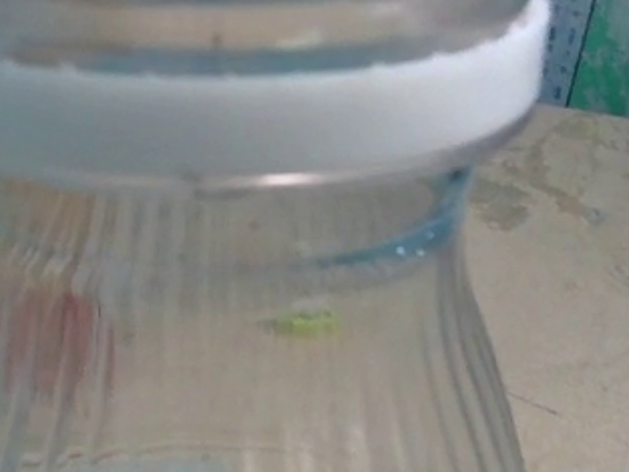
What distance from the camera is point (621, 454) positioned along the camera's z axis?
29.3 cm

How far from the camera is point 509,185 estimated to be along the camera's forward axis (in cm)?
49.1

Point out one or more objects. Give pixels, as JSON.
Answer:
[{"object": "clear bottle", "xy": [195, 452]}]

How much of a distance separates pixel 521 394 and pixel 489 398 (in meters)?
0.020

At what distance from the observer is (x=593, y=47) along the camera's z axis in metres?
0.660

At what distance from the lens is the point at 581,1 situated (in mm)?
647

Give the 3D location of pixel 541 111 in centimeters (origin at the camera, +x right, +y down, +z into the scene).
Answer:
(16.5, -9.1, 61.3)

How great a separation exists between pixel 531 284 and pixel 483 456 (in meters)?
0.136

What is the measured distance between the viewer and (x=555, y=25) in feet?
2.168

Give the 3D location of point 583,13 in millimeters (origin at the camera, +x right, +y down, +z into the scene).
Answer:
(205, -172, 650)

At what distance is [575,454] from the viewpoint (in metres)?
0.291

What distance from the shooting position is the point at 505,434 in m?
0.290

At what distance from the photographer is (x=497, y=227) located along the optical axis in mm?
441
